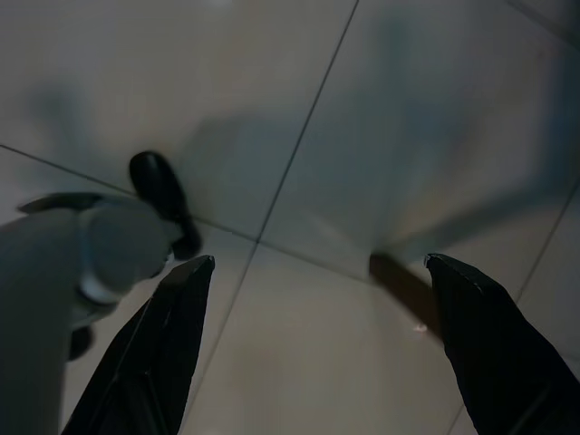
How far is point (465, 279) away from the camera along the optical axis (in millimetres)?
90

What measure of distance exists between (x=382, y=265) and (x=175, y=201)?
379mm

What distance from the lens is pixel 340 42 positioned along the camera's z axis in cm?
64.7

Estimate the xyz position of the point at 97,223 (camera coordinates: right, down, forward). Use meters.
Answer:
(-0.149, 0.008, 0.283)

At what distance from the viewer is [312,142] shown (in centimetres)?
65.6

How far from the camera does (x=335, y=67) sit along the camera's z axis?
25.76 inches

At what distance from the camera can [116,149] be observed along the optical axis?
24.20 inches

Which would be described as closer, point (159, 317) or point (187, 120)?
point (159, 317)

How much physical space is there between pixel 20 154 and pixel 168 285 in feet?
2.19

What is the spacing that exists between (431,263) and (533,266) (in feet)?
3.07

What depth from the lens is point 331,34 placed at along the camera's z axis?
2.123 ft

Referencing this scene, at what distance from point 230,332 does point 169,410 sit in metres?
0.61

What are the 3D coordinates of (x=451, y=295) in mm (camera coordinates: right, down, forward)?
(43, 22, 97)

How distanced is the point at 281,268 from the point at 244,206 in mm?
132

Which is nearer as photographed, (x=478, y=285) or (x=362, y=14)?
(x=478, y=285)

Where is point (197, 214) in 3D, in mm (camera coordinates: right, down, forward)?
(-161, 1, 635)

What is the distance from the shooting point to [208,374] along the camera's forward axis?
66.9 centimetres

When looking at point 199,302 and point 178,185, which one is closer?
point 199,302

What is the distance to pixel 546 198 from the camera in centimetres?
87.0

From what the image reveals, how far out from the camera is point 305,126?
25.57 inches

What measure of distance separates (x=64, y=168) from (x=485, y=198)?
2.810 feet
